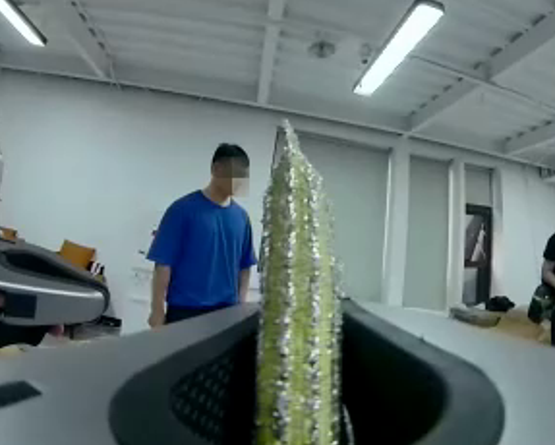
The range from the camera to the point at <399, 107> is 3.12 metres.
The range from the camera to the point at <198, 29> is 2.24 metres.
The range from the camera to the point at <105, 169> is 3.19 metres.
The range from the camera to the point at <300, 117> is 3.46 metres.
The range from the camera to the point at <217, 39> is 2.35 metres.
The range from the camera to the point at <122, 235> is 3.19 metres.
